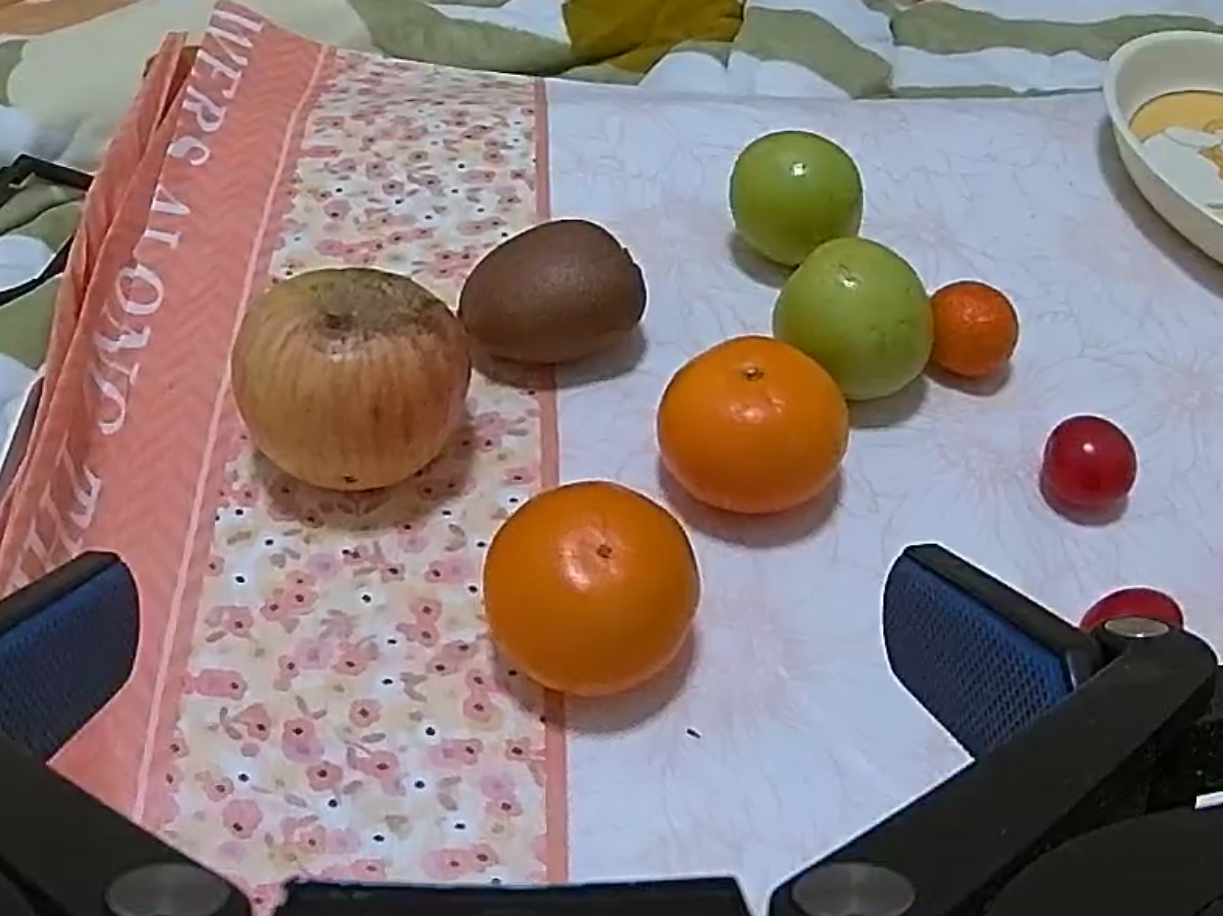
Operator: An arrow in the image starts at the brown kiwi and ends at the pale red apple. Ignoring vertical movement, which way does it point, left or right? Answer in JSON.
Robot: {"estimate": "left"}
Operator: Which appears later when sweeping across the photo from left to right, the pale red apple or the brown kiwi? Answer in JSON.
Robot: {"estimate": "the brown kiwi"}
